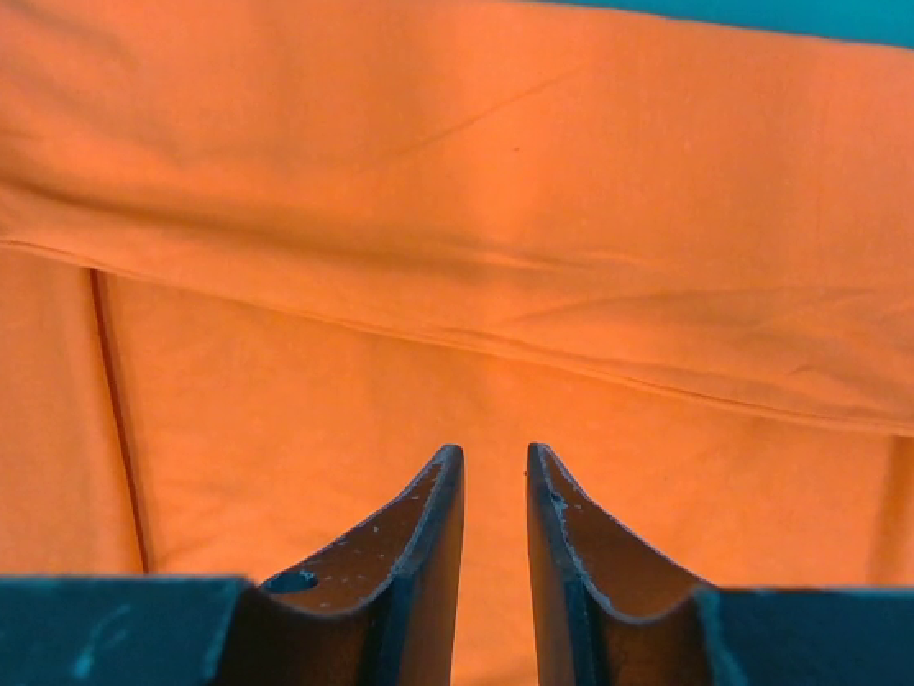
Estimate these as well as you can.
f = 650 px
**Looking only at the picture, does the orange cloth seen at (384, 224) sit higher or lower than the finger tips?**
The orange cloth seen at (384, 224) is higher in the picture.

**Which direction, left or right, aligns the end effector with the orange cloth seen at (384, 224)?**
The answer is left.

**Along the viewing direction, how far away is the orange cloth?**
Roughly 23.8 cm.

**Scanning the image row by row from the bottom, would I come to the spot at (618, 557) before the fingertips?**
Yes.

